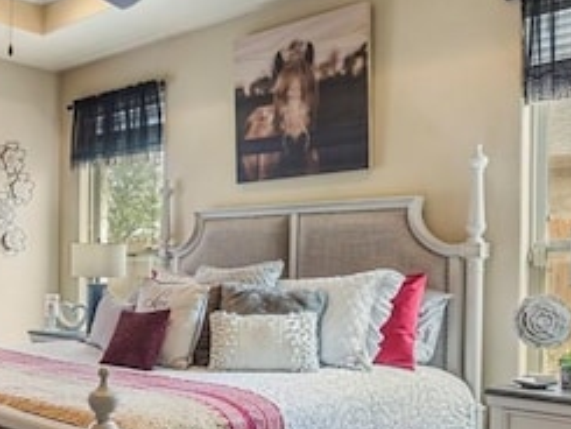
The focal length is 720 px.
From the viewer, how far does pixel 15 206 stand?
514 cm

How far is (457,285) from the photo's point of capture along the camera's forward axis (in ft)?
11.7

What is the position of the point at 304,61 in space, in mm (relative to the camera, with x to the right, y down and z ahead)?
(67, -830, 4231)

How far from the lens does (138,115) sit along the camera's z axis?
497 centimetres

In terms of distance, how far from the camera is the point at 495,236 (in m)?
3.63

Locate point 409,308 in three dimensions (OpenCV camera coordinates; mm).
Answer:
(522, 432, 3424)

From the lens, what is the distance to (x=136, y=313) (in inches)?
122

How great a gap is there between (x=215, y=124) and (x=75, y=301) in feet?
5.85

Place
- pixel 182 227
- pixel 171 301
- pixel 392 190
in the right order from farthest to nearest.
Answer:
pixel 182 227
pixel 392 190
pixel 171 301

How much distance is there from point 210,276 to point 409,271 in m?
0.97

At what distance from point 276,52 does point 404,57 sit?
0.75 m

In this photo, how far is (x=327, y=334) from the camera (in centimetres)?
322

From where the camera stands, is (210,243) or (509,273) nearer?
(509,273)

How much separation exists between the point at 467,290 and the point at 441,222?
388 mm

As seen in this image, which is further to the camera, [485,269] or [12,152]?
[12,152]

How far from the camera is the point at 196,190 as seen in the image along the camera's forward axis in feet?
15.4

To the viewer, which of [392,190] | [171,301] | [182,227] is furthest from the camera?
[182,227]

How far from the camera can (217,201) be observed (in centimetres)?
459

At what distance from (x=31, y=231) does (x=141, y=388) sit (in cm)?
331

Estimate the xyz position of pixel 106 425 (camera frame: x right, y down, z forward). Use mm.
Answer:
(-434, 516, 1686)

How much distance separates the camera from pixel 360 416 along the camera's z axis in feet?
8.63

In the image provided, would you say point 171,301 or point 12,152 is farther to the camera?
point 12,152

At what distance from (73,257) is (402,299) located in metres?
2.17
